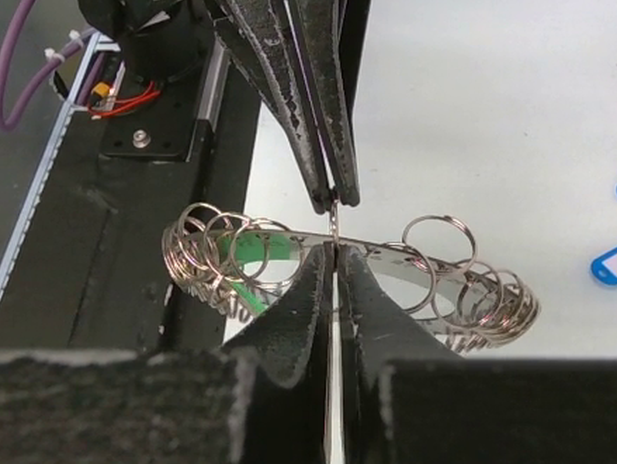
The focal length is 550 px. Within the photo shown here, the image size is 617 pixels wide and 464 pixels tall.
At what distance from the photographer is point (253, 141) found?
0.450 metres

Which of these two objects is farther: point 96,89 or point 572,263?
point 96,89

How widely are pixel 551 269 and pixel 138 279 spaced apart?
288 millimetres

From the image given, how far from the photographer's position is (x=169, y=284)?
1.289ft

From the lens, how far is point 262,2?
4.98 inches

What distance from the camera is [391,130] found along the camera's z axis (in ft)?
1.426

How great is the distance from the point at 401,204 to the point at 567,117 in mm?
158

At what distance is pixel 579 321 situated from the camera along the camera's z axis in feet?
1.162

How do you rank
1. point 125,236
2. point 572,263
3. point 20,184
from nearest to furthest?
point 572,263, point 125,236, point 20,184

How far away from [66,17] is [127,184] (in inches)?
8.57

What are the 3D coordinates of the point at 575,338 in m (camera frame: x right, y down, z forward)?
(0.173, 0.069, 0.350)

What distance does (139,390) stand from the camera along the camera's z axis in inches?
1.36

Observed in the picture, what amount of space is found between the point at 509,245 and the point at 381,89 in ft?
0.554

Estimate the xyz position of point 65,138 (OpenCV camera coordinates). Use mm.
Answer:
(-200, -77, 458)

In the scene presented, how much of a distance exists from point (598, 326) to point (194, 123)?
0.334 m

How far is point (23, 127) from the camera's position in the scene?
471 millimetres

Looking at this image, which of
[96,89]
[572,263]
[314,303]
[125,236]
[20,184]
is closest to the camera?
[314,303]

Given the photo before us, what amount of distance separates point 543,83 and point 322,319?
0.421 metres

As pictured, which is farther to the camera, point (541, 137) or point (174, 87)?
point (174, 87)

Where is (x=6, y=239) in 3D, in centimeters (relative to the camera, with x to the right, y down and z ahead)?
(-22.6, 0.5, 42.4)

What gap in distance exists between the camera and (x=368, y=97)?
0.452 meters

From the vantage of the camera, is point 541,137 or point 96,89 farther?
point 96,89

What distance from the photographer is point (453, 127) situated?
0.430 meters
